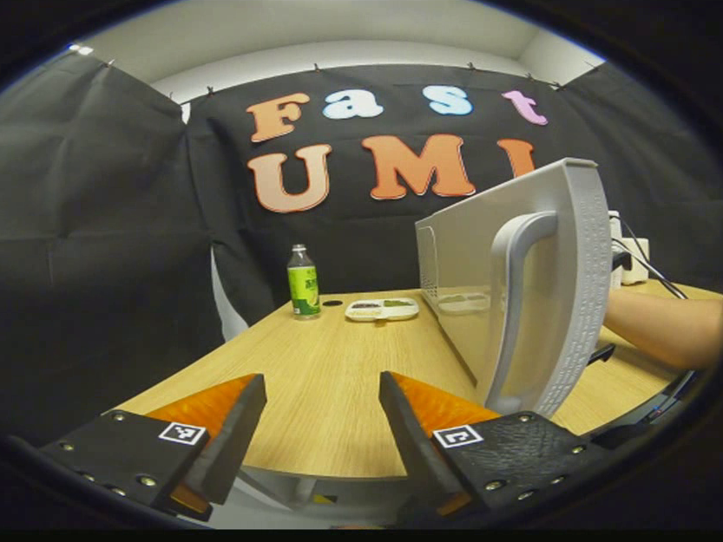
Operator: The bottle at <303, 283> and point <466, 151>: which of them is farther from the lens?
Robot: point <466, 151>
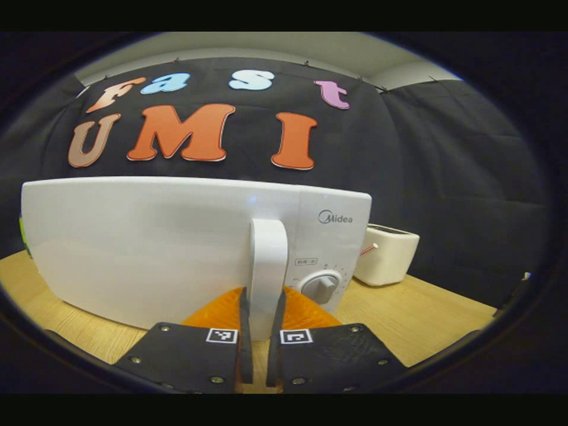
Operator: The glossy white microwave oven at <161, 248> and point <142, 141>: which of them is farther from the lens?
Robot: point <142, 141>
